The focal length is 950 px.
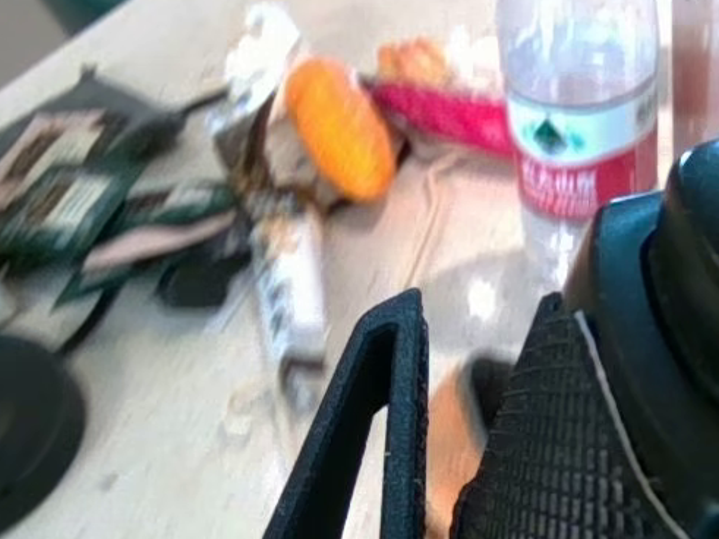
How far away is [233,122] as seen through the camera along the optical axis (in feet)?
1.96

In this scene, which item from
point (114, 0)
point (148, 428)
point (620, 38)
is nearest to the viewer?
point (620, 38)

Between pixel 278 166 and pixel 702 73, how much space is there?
0.26 meters

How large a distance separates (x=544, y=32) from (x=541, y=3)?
0.036 feet

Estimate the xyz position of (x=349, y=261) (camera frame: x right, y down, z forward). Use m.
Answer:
(-0.003, -0.003, 0.542)

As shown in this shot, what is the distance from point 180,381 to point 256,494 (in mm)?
95

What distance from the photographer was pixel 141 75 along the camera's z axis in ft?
2.57

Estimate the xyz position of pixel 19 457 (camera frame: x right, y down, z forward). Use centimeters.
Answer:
(-16.0, 9.0, 46.3)

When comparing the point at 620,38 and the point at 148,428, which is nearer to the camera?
the point at 620,38

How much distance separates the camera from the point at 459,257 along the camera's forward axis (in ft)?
1.71

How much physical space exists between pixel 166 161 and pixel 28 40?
149.2 cm

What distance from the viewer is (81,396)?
1.650 ft

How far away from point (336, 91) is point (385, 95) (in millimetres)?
40

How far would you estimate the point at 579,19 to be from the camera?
0.38 m

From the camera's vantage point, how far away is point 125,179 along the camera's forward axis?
1.923 feet

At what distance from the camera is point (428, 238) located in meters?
0.54

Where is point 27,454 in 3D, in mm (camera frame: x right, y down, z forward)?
(-157, 89, 464)

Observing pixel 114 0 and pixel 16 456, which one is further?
pixel 114 0

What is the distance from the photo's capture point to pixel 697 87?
0.43 metres

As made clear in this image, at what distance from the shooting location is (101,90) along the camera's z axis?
0.74 metres

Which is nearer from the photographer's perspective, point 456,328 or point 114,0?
point 456,328

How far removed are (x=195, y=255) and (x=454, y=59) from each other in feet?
0.79

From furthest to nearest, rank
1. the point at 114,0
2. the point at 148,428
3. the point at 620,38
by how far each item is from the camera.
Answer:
the point at 114,0, the point at 148,428, the point at 620,38
